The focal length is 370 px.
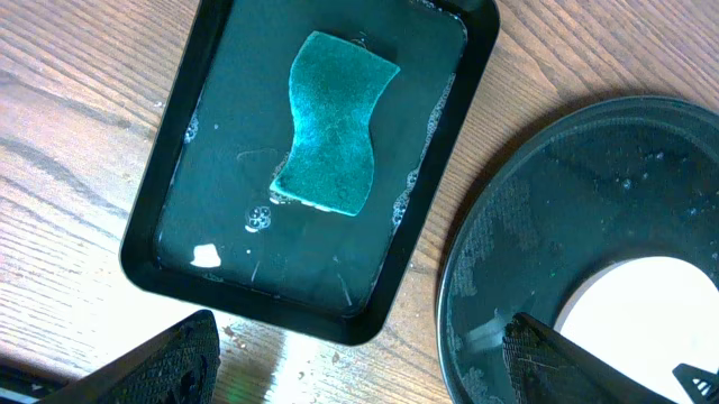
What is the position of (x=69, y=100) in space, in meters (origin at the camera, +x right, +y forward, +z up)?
(-0.201, 0.248, 0.071)

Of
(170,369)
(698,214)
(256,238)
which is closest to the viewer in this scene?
(170,369)

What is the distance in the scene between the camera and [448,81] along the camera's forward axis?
0.289 meters

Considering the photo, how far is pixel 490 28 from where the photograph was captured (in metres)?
0.270

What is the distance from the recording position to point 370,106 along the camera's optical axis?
0.870ft

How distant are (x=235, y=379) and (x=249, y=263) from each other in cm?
9.9

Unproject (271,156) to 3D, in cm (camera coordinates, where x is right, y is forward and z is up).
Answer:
(-6.8, 27.5, 3.5)

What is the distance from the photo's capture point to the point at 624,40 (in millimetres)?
313

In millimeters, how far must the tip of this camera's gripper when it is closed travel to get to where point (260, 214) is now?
201

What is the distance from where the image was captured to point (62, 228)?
258 mm

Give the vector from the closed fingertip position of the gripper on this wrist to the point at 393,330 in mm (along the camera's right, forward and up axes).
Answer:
(28, 218, -76)

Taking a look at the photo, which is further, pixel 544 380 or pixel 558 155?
pixel 558 155

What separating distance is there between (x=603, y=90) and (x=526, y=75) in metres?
0.076

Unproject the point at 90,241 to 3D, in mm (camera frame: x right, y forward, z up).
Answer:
(-197, 262, -28)

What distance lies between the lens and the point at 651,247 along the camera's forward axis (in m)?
0.341

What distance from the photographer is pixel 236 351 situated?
0.957 ft

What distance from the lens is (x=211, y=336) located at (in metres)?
0.094

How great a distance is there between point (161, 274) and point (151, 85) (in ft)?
0.444

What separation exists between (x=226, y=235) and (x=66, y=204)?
11.1cm

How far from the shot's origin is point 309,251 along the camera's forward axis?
0.951 ft

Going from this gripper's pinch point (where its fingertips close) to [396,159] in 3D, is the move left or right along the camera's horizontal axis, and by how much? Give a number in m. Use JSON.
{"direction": "right", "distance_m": 0.028}

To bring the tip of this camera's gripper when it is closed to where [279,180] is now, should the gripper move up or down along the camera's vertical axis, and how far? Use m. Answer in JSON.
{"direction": "up", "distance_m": 0.050}

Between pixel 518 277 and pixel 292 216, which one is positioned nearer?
pixel 292 216

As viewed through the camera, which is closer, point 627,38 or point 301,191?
point 301,191

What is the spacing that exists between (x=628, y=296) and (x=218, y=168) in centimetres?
37.9

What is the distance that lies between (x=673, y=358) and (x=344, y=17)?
0.440 metres

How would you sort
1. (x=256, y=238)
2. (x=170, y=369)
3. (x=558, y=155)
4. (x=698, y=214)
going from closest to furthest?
(x=170, y=369), (x=256, y=238), (x=558, y=155), (x=698, y=214)
